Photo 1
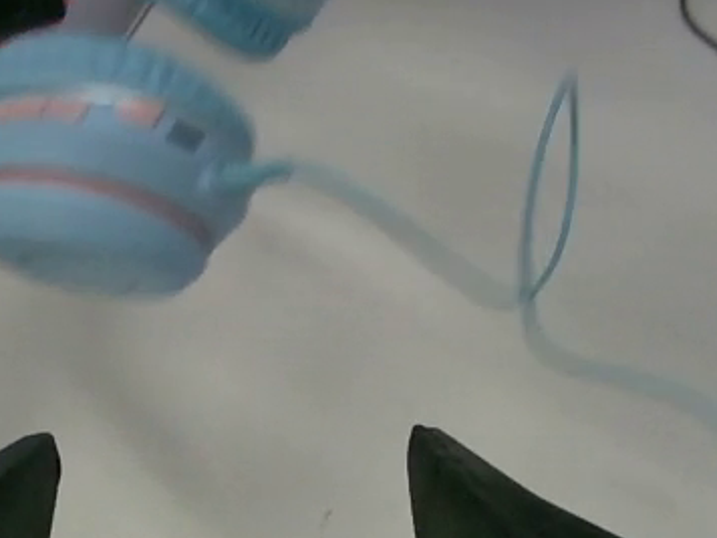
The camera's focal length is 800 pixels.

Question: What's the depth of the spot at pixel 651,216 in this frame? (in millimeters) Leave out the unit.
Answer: 433

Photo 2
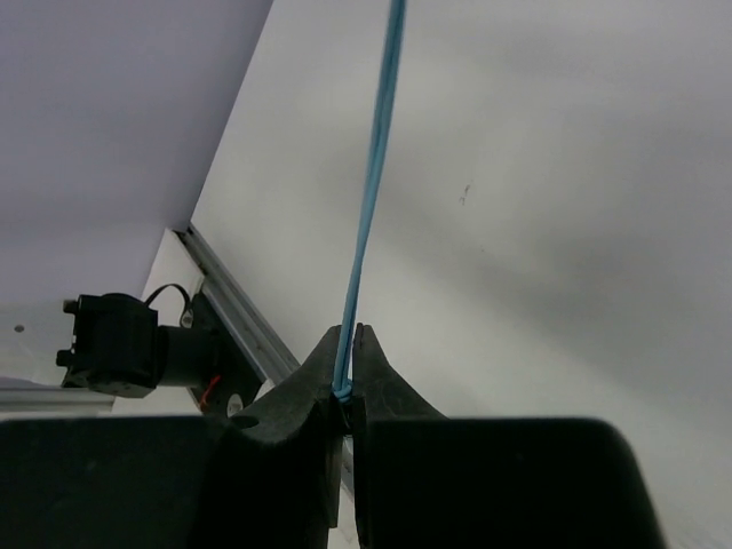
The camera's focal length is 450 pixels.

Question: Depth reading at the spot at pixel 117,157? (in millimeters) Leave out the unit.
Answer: 614

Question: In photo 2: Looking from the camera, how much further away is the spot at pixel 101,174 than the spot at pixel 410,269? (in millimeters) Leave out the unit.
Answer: 299

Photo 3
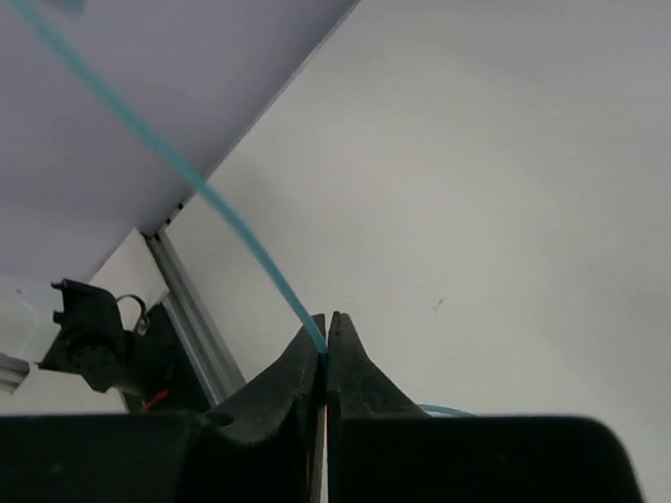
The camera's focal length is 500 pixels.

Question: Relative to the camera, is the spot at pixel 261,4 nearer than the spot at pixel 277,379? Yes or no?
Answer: No

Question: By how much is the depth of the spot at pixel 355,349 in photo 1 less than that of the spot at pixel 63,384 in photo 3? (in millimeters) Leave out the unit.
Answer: 228

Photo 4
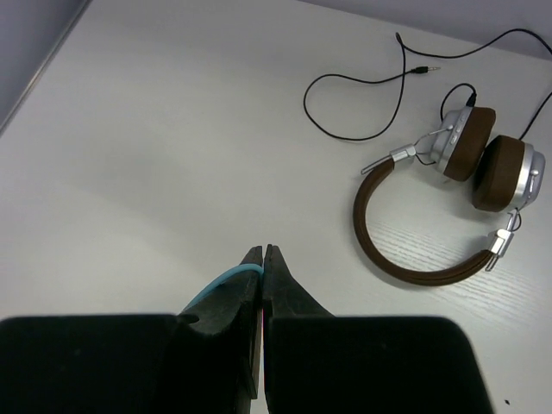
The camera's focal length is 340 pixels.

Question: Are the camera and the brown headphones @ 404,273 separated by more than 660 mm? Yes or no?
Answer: No

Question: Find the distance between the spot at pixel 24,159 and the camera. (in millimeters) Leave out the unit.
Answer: 525

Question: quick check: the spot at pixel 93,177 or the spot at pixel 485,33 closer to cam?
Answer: spot at pixel 485,33

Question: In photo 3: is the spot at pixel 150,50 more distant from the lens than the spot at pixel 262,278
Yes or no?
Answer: Yes

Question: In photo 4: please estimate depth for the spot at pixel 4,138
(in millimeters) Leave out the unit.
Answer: 545

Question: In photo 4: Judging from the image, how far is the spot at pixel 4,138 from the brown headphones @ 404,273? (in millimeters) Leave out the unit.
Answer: 630

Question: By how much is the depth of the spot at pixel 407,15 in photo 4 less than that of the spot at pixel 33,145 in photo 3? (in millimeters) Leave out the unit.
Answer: 210

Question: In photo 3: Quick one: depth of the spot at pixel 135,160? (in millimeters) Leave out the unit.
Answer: 727

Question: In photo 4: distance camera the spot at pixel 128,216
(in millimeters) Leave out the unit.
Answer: 462

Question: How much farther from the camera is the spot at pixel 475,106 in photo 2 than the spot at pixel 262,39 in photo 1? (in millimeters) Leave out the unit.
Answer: 73

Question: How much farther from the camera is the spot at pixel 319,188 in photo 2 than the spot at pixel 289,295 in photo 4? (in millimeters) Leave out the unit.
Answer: 324

